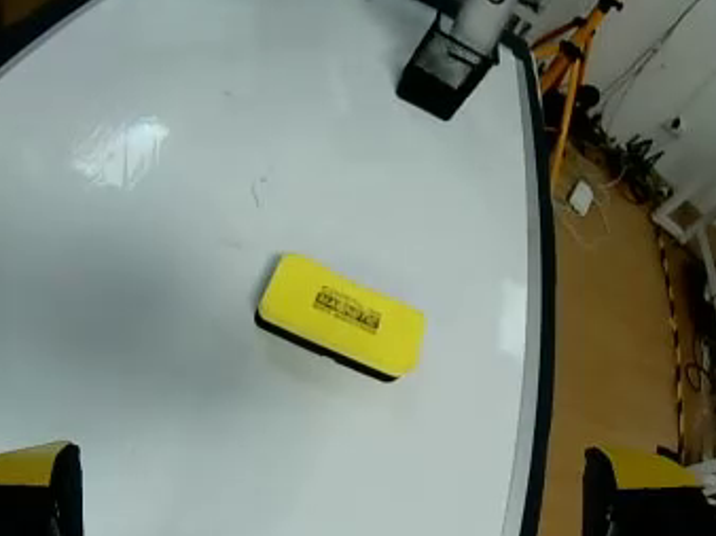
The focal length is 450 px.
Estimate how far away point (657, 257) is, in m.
1.933
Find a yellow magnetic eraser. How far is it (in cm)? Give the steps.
Pixel: (314, 308)
Edge pixels: (267, 284), (419, 356)
Apparent size = sqrt((419 - 267)^2 + (356 - 284)^2) = 168 px
Real size: about 11.1 cm
Depth = focal length * real size / apparent size = 450 * 11.1 / 168 = 29.7 cm
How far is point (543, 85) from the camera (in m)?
1.696
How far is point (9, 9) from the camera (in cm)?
149.8
